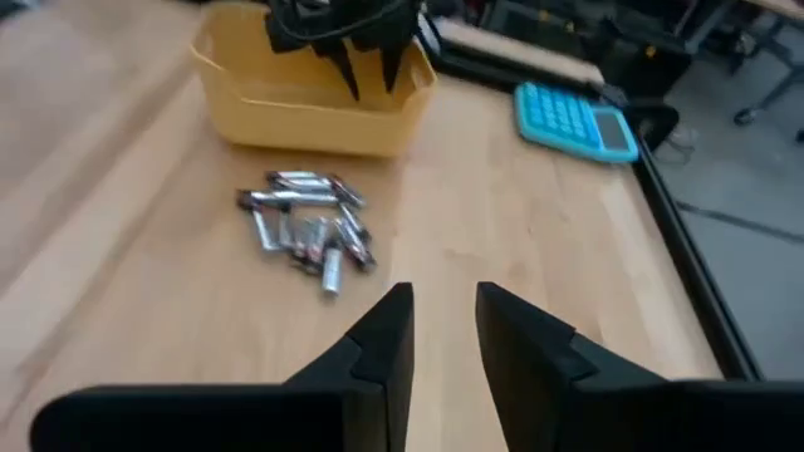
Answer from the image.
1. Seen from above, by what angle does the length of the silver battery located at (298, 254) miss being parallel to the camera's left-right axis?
Approx. 89°
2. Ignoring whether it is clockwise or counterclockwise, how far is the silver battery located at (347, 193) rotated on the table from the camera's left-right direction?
Approx. 30°
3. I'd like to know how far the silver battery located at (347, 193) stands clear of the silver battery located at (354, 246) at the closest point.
Approx. 2.3 centimetres
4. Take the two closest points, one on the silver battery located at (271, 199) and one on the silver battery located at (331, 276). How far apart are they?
Approx. 3.8 centimetres
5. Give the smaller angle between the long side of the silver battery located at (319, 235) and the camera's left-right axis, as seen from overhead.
Approx. 89°
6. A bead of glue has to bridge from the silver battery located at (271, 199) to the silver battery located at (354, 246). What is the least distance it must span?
Approx. 1.7 centimetres
